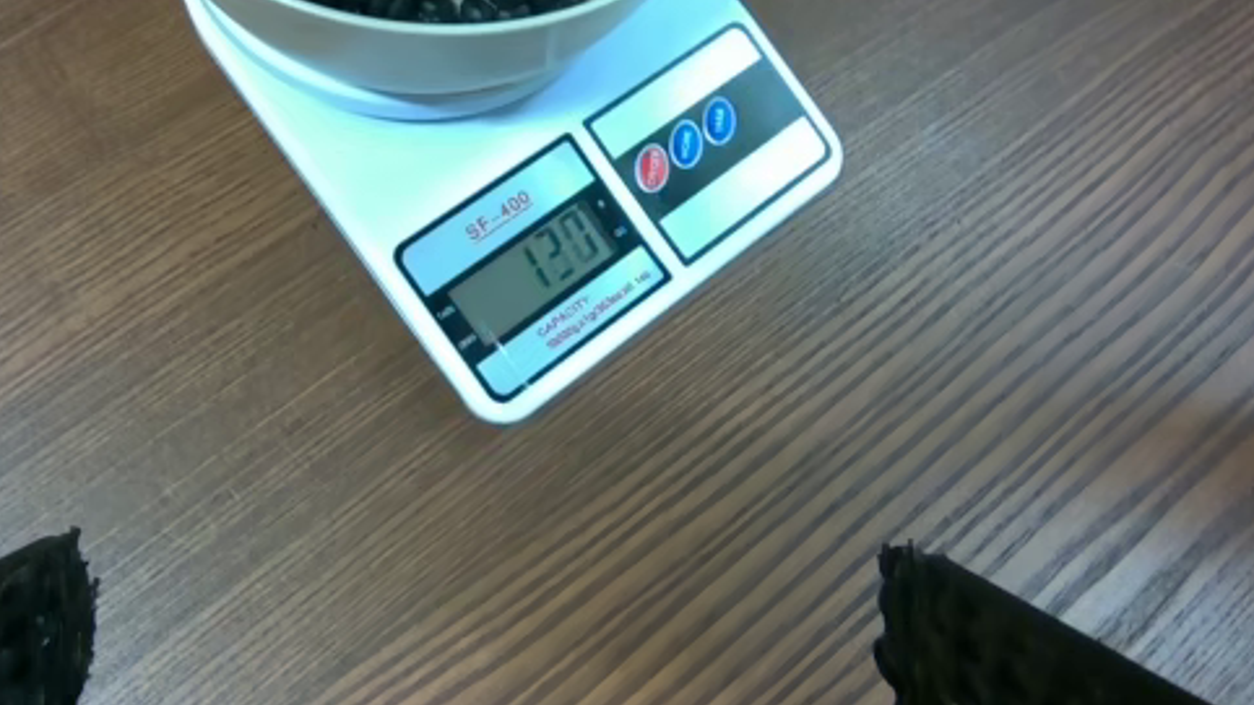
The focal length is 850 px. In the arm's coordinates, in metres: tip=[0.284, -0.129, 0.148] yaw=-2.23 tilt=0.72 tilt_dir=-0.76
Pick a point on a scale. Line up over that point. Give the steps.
Scale: at (529, 266)
Going straight down, the gripper lands at: (455, 544)
Gap right in the picture ≈ 0.019 m
Gap up in the picture ≈ 0.080 m
Picture right, in the arm's axes = (cos(yaw), sin(yaw)) = (cos(-2.23), sin(-2.23)) = (-0.612, -0.790)
Picture up, in the arm's axes = (-sin(yaw), cos(yaw)) = (0.790, -0.612)
Move = gap right × picture right + gap up × picture up = 0.019 × (-0.612, -0.790) + 0.080 × (0.790, -0.612) = (0.052, -0.064) m
New position = tip + move = (0.284, -0.129) + (0.052, -0.064) = (0.336, -0.193) m
Length of the move = √(0.052² + (-0.064)²) = 0.082 m
Already lined up (within 0.02 m)? 0.082 ≥ 0.02, so no
